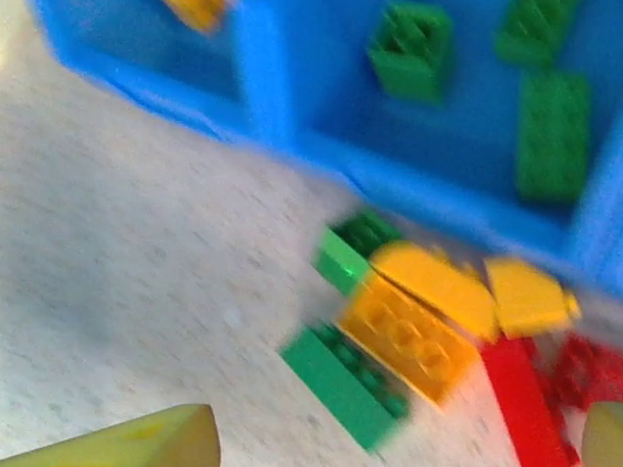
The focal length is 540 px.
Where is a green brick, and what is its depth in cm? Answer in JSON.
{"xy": [339, 374], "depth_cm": 24.2}
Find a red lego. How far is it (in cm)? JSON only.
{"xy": [592, 371], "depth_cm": 23.0}
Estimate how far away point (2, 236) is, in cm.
34.5
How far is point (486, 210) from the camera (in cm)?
22.2
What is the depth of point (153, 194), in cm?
32.9
